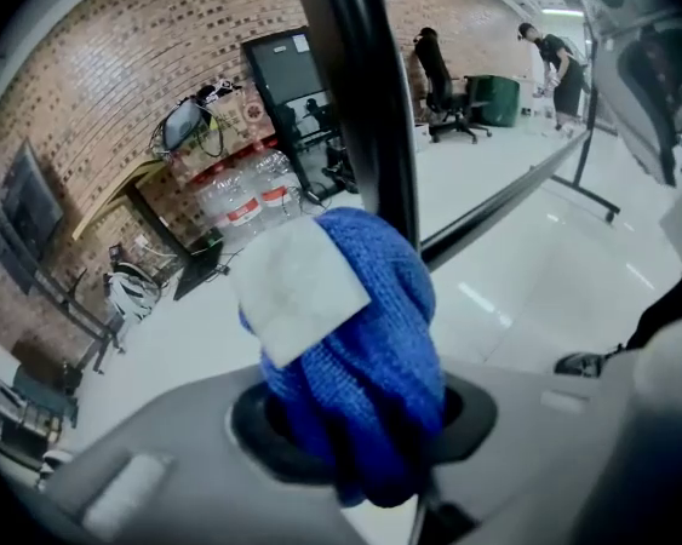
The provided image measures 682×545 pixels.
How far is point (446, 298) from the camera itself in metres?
0.489

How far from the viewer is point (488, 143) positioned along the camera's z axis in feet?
3.797

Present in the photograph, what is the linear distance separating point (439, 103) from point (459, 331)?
1818 millimetres

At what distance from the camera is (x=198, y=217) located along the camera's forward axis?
117.4 centimetres

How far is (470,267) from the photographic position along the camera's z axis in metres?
0.522

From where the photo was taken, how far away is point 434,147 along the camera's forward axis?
1318mm

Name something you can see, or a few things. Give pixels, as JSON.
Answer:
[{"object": "cloth", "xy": [364, 340]}, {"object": "frame bar", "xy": [351, 84]}]

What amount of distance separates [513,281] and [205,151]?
1392mm

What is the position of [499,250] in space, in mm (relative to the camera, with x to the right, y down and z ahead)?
(565, -74, 518)

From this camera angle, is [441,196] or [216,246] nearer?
[441,196]

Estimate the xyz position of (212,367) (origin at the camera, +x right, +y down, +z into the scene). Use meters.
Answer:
(-0.483, 0.359, 0.584)

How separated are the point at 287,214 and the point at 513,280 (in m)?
1.086

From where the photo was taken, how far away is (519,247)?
492 mm

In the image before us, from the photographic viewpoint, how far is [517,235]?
1.712ft

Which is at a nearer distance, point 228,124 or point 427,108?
point 228,124

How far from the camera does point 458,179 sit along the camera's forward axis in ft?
2.858

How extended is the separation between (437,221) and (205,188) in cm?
122.1

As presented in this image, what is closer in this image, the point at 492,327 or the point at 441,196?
the point at 492,327
